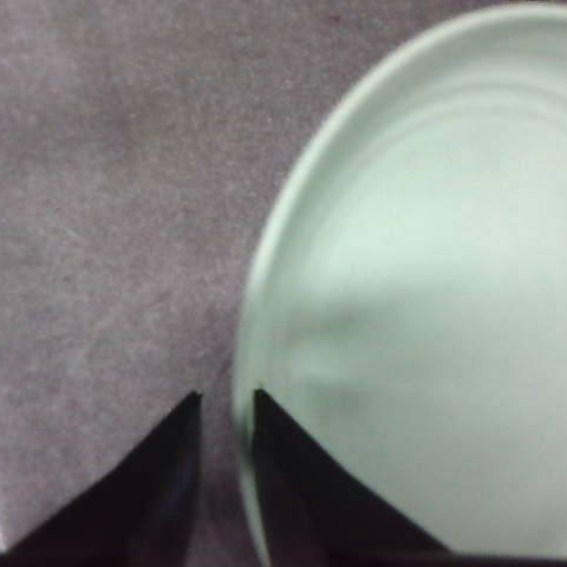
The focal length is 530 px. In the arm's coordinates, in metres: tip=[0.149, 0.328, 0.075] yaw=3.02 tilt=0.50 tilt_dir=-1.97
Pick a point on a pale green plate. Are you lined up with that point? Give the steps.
Pale green plate: at (417, 324)
Going straight down, the gripper lands at: (222, 403)
Gap right in the image ≈ 0.060 m
Gap up in the image ≈ 0.021 m
Image right, in the arm's axes = (cos(yaw), sin(yaw)) = (cos(3.02), sin(3.02)) = (-0.993, 0.121)
Image up, in the arm's axes = (-sin(yaw), cos(yaw)) = (-0.121, -0.993)
Move = gap right * image right + gap up * image up = 0.060 * (-0.993, 0.121) + 0.021 * (-0.121, -0.993) = (-0.062, -0.014) m
Target = tip + move = (0.149, 0.328) + (-0.062, -0.014) = (0.087, 0.314) m
Length of the move = sqrt((-0.062)^2 + (-0.014)^2) = 0.064 m
Lined up (within 0.02 m)? 0.064 >= 0.02, so no
